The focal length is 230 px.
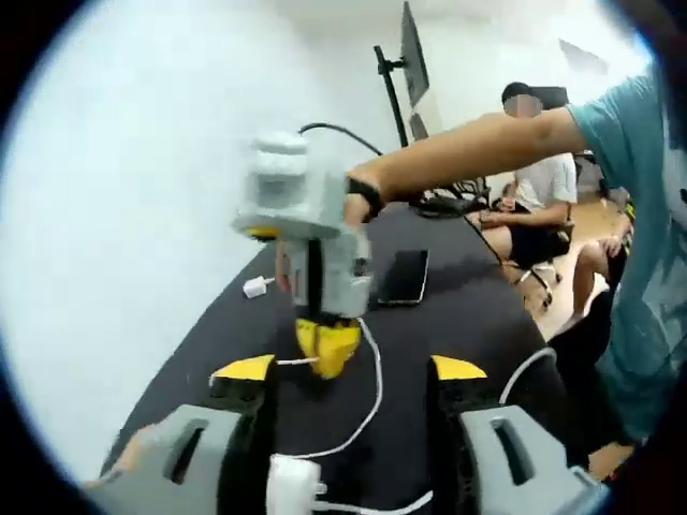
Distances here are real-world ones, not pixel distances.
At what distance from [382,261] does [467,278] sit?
19.1 centimetres

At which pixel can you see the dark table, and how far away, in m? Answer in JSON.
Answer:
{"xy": [472, 322], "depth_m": 0.272}

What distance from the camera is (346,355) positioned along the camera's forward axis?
179mm

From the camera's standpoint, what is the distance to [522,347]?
0.204 m

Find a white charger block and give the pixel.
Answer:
[293,486]

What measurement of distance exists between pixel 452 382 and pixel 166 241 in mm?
590

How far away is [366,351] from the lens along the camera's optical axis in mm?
291

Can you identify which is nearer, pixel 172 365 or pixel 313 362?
pixel 313 362

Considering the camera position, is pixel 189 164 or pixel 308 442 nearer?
pixel 308 442

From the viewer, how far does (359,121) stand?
6.579 ft

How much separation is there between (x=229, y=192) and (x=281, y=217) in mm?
641

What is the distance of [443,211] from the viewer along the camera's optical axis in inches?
24.69

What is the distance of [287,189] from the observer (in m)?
0.139

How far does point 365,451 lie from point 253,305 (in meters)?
0.394

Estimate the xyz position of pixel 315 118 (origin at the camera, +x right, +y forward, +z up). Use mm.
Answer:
(-247, 1477, 1061)

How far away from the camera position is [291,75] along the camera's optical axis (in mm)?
1123

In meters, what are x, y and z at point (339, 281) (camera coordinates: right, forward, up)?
(-0.006, 0.168, -0.017)

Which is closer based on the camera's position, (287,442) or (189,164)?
(287,442)

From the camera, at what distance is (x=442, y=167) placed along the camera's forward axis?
0.225 metres

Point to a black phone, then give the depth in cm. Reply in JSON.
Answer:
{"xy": [404, 276], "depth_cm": 41.3}
